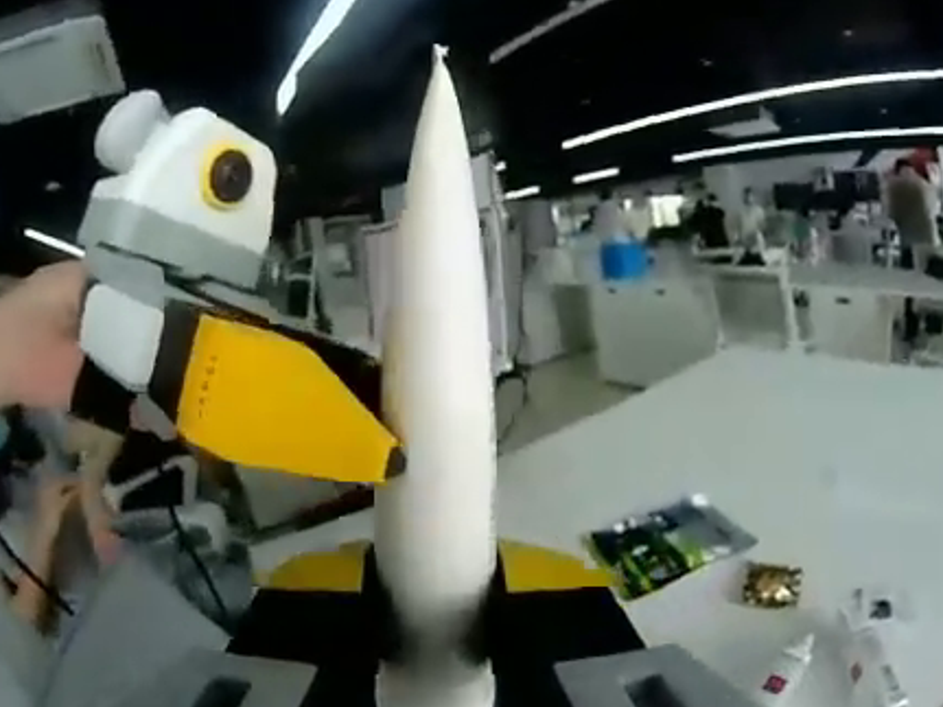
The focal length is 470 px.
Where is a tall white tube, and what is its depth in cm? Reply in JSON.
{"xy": [436, 548], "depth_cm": 8.9}
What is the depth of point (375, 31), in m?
0.62
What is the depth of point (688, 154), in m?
4.75
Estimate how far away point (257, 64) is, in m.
2.65
